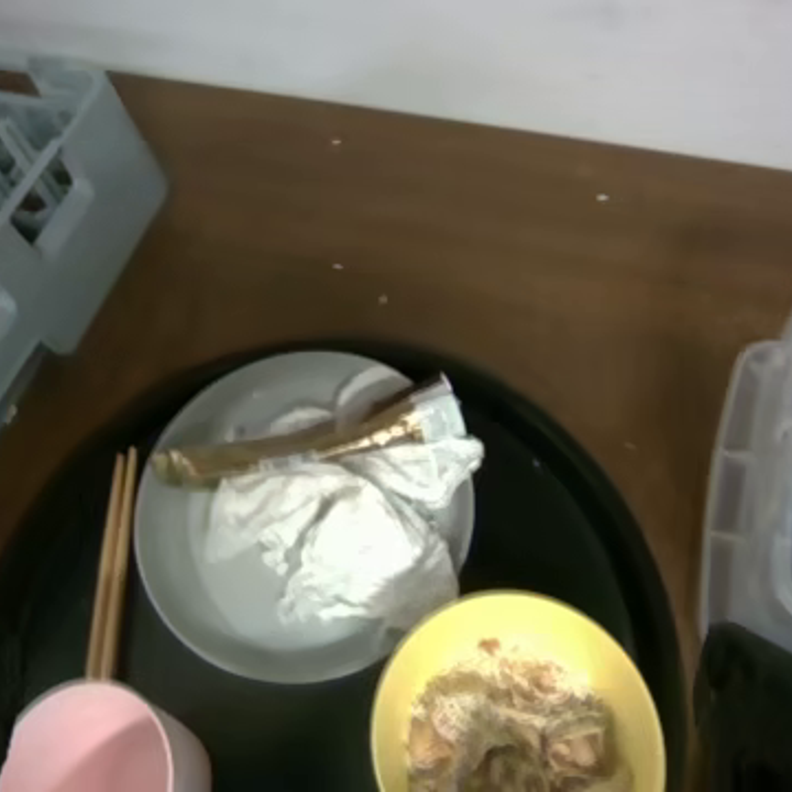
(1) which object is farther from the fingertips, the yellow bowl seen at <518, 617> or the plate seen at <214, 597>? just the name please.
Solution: plate
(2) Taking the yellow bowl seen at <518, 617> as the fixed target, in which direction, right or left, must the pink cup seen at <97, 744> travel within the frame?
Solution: right
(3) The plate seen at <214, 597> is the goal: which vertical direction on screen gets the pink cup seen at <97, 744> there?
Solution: up
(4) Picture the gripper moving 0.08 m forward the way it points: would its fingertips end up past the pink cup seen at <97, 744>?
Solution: No.
